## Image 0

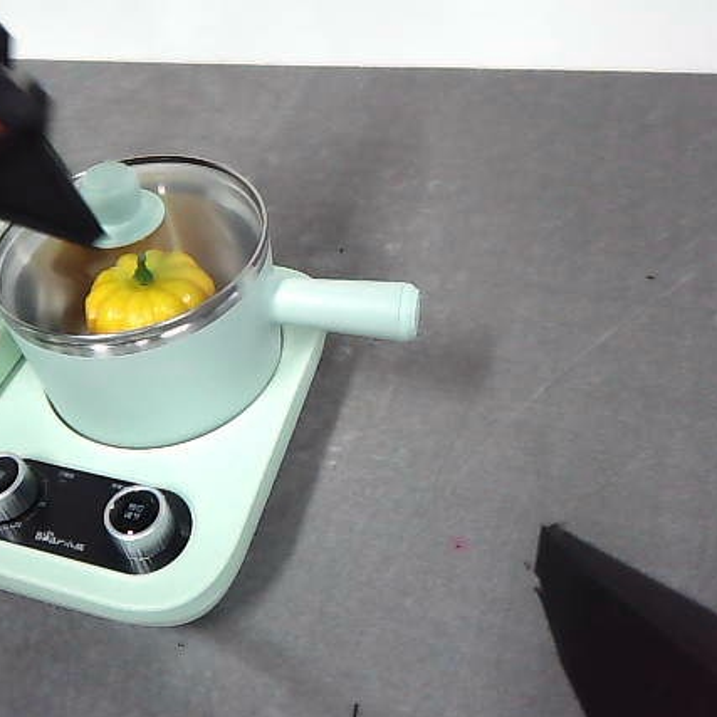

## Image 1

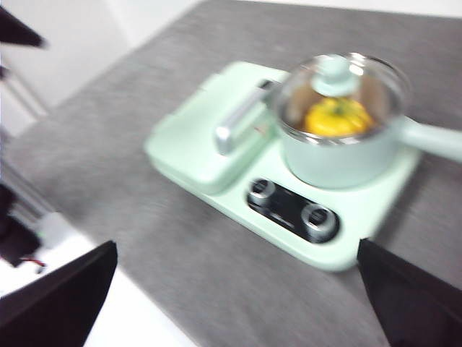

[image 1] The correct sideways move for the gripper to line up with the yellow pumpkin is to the right.
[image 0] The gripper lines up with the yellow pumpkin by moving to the left.
